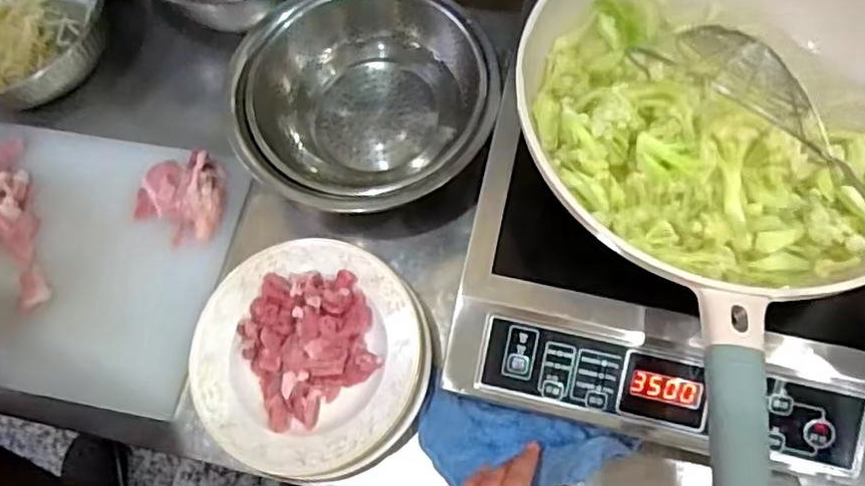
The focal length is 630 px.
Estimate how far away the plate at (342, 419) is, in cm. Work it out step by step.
Opposite edges: (187, 358), (433, 358)
Actual size ≈ 21.6 cm
Apparent size = 433 − 187 = 246 px
Distance = focal length × actual size / apparent size = 630 × 21.6 / 246 = 55.3 cm
